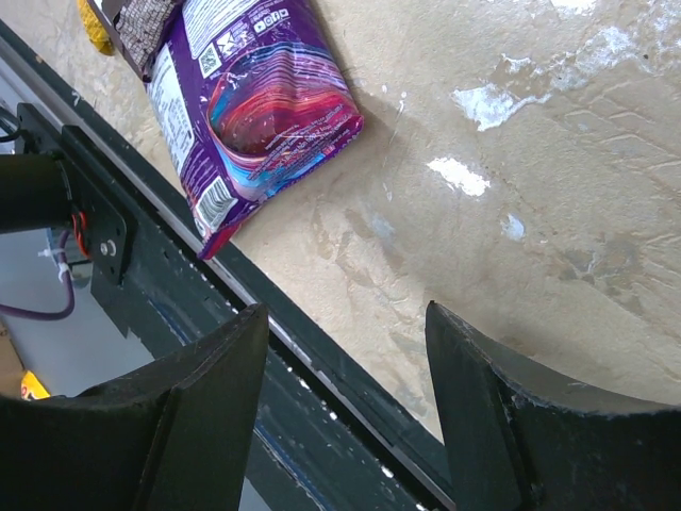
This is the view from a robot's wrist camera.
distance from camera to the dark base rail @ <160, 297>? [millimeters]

Estimated at 322 mm.

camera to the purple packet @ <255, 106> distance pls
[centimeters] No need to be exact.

About 18 cm from the camera.

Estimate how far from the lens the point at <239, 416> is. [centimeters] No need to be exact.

Looks like 11 cm.

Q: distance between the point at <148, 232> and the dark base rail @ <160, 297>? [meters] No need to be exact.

approx 0.05 m

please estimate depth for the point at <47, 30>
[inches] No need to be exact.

The depth is 14 in.

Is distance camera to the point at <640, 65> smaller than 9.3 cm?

no

